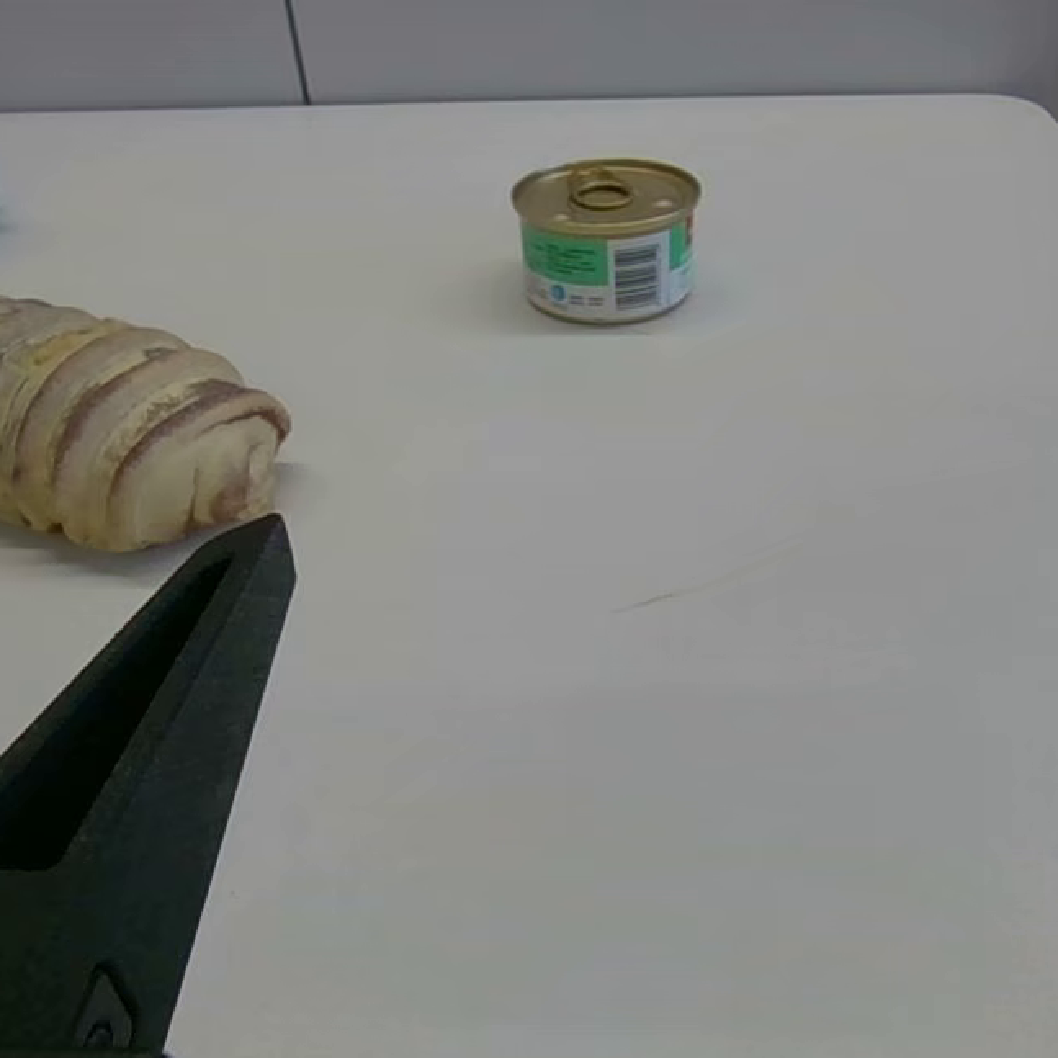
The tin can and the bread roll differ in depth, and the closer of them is the bread roll.
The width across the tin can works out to 63 millimetres.
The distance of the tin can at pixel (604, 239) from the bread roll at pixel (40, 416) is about 194 millimetres.
